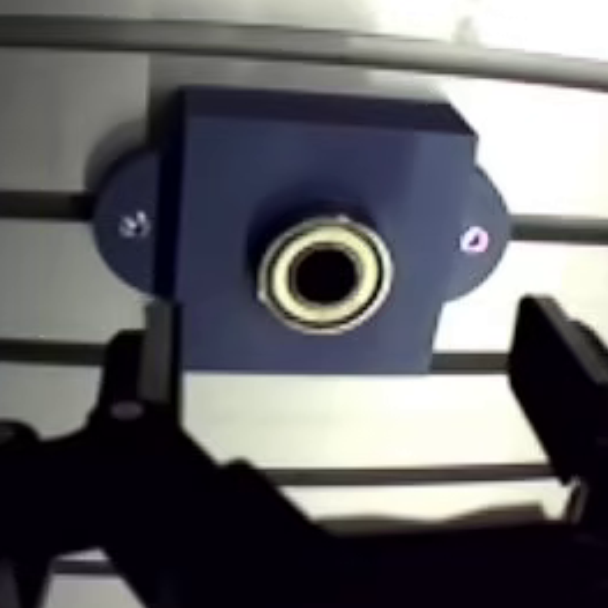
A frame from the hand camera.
Guess the length of the dark blue housing.
Roughly 0.119 meters at its longest.

How wide does the dark blue housing measure?
Maybe 0.077 meters.

